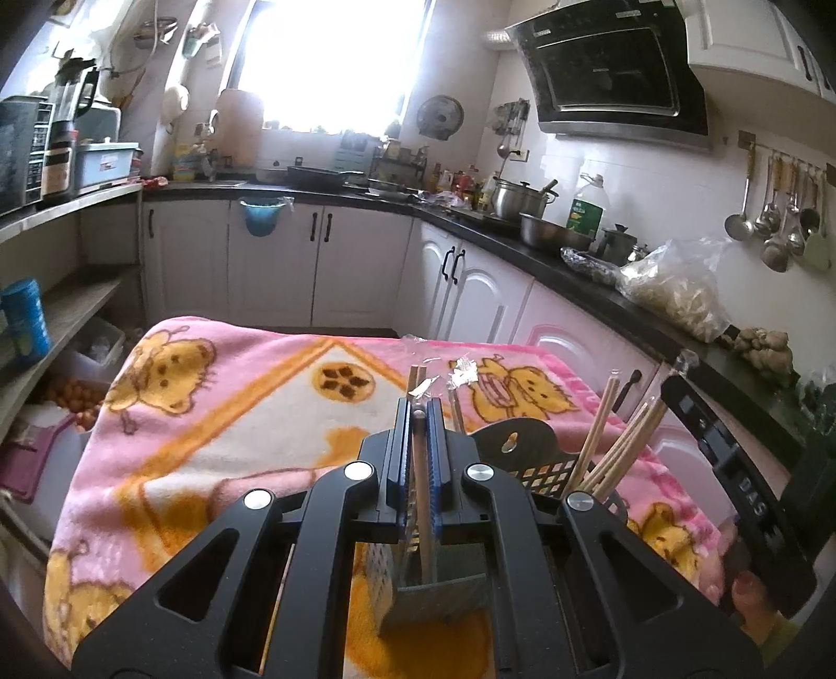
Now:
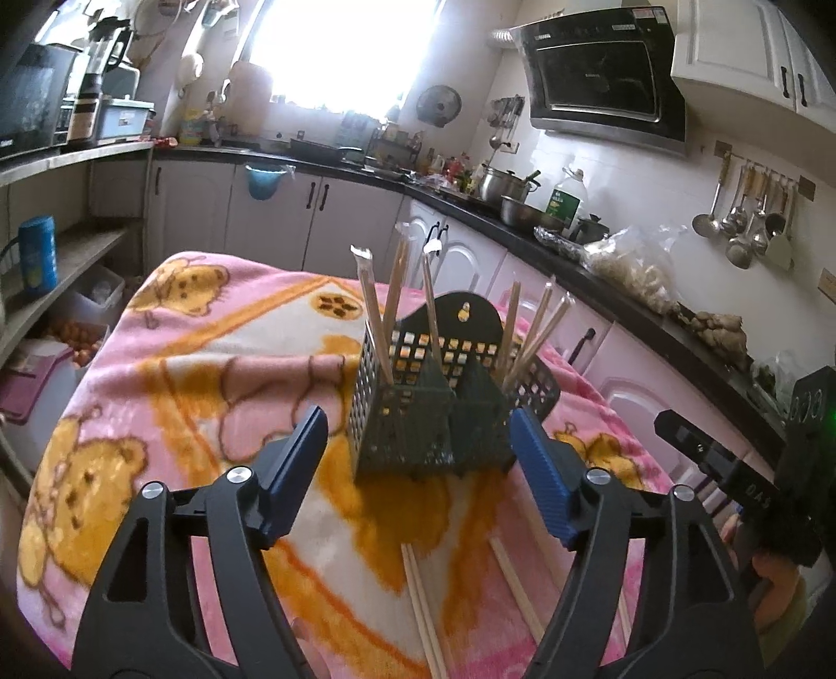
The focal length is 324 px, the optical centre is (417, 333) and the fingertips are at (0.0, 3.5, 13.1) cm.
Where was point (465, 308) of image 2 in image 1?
[513, 438]
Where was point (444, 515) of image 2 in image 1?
[484, 657]
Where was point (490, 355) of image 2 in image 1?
[557, 472]
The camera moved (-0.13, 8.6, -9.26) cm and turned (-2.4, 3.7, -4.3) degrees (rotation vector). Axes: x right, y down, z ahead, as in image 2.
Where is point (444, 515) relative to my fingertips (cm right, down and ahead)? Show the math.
Match in image 1: (484, 657)
Lens distortion: too large to triangulate
Depth by eye: about 25.6 cm
Right of the camera: about 2.4 cm
Down from the camera: about 16.4 cm
From the fingertips = (right, down, depth) - fingertips = (2.4, 16.4, 25.6) - (0.0, 3.5, 13.1) = (2.4, 12.9, 12.5) cm
If I closed now, would that point be between the fingertips? no
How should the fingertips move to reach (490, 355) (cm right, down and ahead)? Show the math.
Match in image 1: (557, 472)
Lens distortion: too large to triangulate
Depth by eye: about 32.5 cm
Right of the camera: about 7.5 cm
Down from the camera: about 2.3 cm
From the fingertips = (right, down, depth) - fingertips = (7.5, 2.3, 32.5) - (0.0, 3.5, 13.1) = (7.5, -1.2, 19.4) cm
If I closed now, would that point be between the fingertips? no
